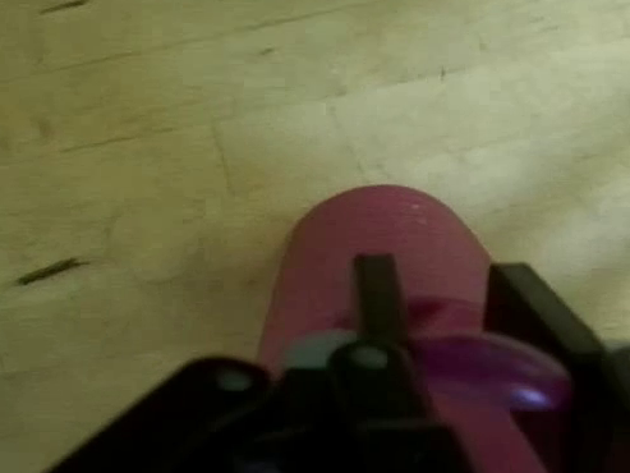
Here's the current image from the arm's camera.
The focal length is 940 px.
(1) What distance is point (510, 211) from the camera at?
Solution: 0.276 m.
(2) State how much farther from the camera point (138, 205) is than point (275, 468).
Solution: 0.153 m.
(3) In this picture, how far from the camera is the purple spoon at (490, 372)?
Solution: 0.147 m.
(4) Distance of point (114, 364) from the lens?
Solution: 0.296 m.
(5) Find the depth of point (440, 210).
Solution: 0.262 m.
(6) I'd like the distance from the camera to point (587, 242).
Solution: 0.282 m.
